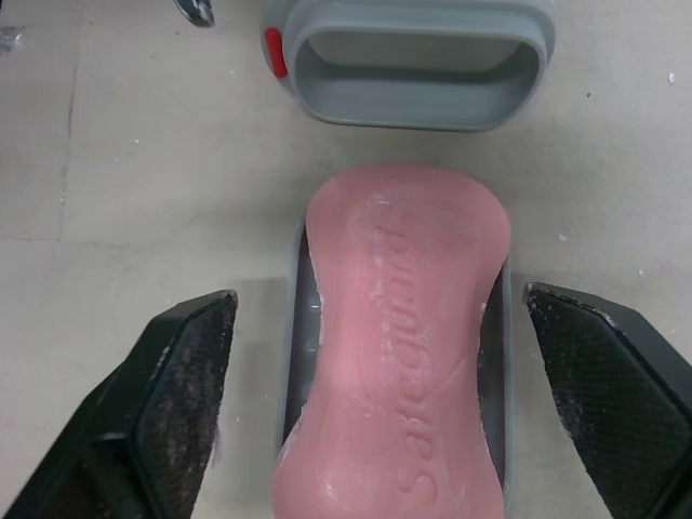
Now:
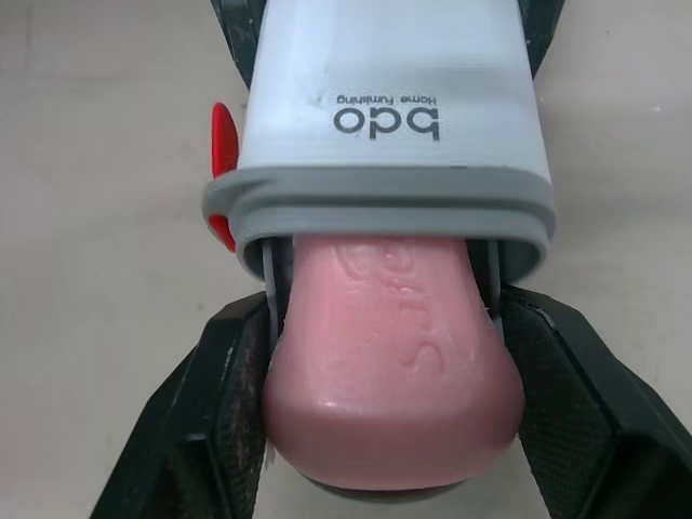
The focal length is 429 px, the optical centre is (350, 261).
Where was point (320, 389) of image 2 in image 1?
moved
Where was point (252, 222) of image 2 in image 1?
moved
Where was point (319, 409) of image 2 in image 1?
moved
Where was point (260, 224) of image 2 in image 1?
moved
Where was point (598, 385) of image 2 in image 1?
on the gripper
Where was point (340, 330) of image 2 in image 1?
moved
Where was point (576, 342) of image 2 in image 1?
on the gripper
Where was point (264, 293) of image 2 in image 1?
on the gripper
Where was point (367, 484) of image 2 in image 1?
out of view
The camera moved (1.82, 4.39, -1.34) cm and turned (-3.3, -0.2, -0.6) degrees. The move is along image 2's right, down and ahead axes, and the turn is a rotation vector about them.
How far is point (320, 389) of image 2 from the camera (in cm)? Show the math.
Same point in image 1: it moved, so can't triangulate
Depth by eye ≈ 7.1 cm
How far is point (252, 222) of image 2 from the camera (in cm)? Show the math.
Same point in image 1: it moved, so can't triangulate
Depth by eye ≈ 8.0 cm
